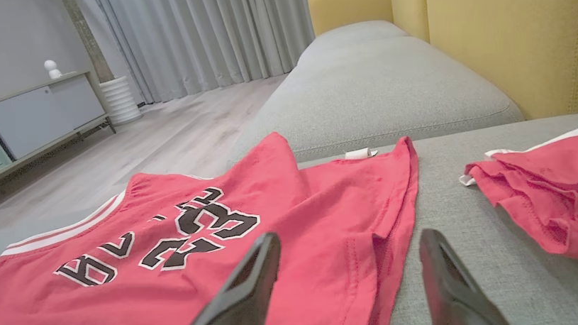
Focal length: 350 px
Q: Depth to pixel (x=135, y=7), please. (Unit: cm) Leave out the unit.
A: 377.6
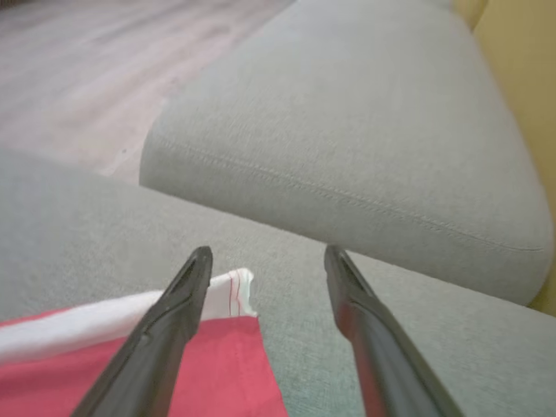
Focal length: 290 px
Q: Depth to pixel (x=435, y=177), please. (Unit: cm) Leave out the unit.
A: 36.9
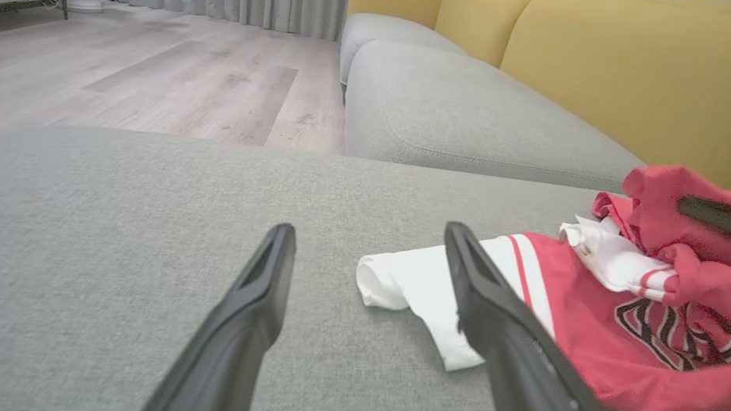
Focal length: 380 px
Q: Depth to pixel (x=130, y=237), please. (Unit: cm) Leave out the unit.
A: 23.8
